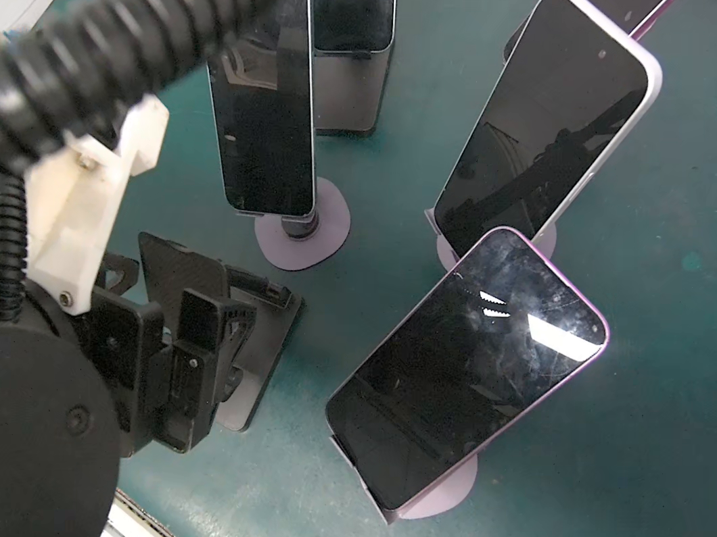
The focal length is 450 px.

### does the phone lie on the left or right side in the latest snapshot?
Right.

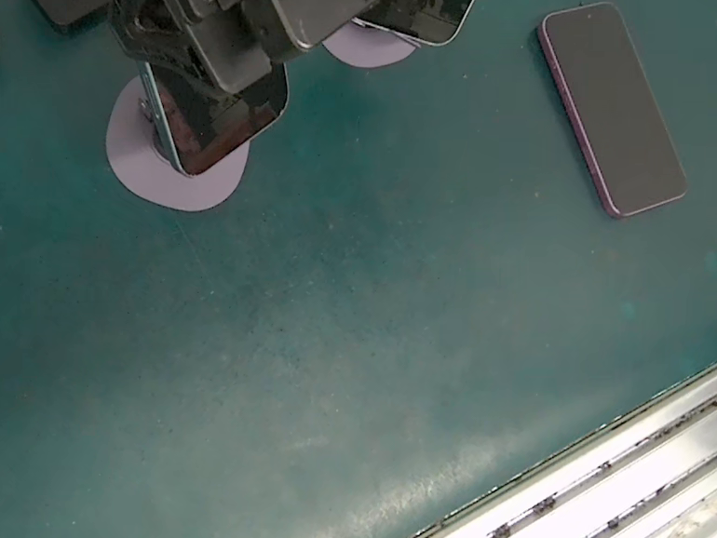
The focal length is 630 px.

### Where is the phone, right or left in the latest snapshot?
Right.

